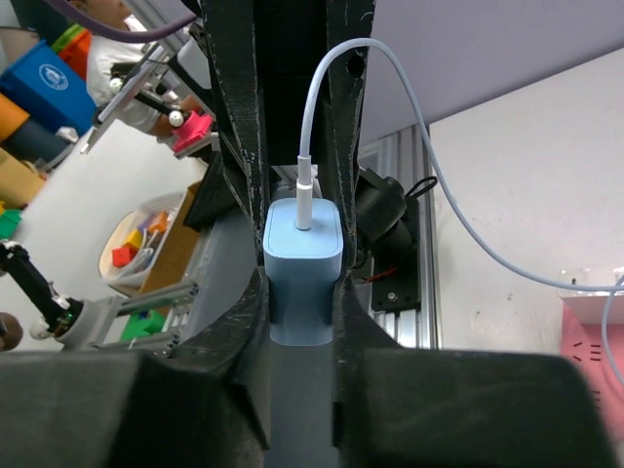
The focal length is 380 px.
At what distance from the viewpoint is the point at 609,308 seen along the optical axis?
1.069ft

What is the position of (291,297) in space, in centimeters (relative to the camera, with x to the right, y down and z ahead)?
(-1.0, 2.2, 13.1)

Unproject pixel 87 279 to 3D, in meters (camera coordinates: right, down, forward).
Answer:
(-0.871, 0.177, 1.421)

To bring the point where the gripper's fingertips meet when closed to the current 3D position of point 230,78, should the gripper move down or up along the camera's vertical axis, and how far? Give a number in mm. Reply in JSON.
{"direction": "up", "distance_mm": 80}

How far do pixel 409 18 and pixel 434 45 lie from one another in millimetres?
62

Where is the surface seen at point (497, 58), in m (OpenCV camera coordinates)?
(0.296, -0.288, 0.632)

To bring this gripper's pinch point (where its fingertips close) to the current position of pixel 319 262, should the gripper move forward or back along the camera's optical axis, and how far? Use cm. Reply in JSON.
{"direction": "back", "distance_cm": 2.5}

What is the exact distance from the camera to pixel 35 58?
2.246 meters

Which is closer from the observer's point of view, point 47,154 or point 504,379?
point 504,379

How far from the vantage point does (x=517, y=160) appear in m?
0.567

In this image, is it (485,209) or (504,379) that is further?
(485,209)

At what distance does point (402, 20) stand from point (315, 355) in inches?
21.09

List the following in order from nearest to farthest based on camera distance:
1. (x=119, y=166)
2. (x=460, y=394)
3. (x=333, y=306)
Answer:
(x=460, y=394) → (x=333, y=306) → (x=119, y=166)

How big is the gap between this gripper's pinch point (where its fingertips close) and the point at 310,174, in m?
0.043

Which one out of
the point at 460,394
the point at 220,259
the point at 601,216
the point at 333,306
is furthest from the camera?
the point at 220,259

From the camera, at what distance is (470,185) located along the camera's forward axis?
1.935 ft

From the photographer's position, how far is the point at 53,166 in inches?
90.30

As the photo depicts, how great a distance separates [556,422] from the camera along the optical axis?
30mm

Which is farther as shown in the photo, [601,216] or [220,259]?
[220,259]

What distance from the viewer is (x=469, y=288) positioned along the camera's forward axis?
48.8 cm

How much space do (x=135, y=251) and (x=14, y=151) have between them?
4.977ft

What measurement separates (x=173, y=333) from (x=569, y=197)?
0.718 m

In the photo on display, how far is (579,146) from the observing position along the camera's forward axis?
52.1 centimetres

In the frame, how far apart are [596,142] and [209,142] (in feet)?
3.863

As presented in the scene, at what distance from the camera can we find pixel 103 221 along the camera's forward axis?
1669mm

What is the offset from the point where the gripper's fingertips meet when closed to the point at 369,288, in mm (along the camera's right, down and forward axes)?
(79, 65, 423)

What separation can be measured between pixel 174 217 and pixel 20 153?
158.7 cm
